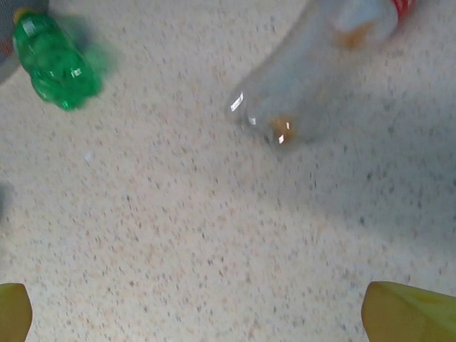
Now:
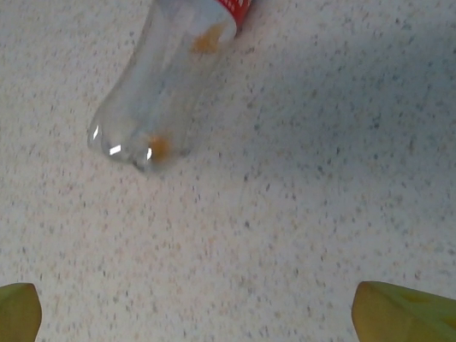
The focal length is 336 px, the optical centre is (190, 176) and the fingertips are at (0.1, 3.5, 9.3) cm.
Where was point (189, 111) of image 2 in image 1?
[321, 101]
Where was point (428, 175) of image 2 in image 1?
out of view
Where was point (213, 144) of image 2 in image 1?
[340, 137]
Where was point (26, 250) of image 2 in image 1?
[130, 199]
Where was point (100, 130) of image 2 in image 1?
[242, 102]
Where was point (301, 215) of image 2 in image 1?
[424, 224]
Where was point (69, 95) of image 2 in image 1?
[199, 66]
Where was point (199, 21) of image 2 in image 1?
[354, 17]
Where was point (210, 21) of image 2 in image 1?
[364, 19]
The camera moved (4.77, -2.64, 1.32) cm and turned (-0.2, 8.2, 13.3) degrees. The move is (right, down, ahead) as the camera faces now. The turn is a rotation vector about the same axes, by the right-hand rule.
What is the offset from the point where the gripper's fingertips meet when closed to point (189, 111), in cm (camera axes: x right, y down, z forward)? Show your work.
Same point in image 1: (321, 101)
Lens distortion: small
Without the rotation = (321, 101) rotated by (0.2, -8.2, -13.3) degrees = (249, 81)
Disparity in x = 249 - 189 = 60 px
Pixels from centre = 249 - 190 = 59 px
Depth = (focal length * move right - pixels from centre * move ahead) / disparity = (336 * 4.77 - 59 * 1.32) / 60 = (1602.72 - 77.88) / 60 = 1524.84 / 60 = 25.4 cm
Right of the camera = (x - centre x) * depth / focal length = (189 - 190) * 25.4 / 336 = -0.1 cm
Down from the camera = (y - centre y) * depth / focal length = (111 - 176) * 25.4 / 336 = -4.9 cm
Offset = (right, down, depth) - fingertips = (-0.1, -4.9, 25.4) - (0.1, 3.5, 9.3) = (-0.2, -8.4, 16.1) cm
Is that point where the fingertips would close? no
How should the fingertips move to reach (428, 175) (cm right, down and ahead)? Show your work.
Same point in image 1: out of view, so can't triangulate
Depth ≈ 19.3 cm
Right of the camera = (x - centre x) * depth / focal length = (428 - 190) * 19.3 / 336 = 13.7 cm
Down from the camera = (y - centre y) * depth / focal length = (175 - 176) * 19.3 / 336 = -0.1 cm
Offset = (right, down, depth) - fingertips = (13.7, -0.1, 19.3) - (0.1, 3.5, 9.3) = (13.6, -3.6, 10.0) cm
Is that point where the fingertips would close? no
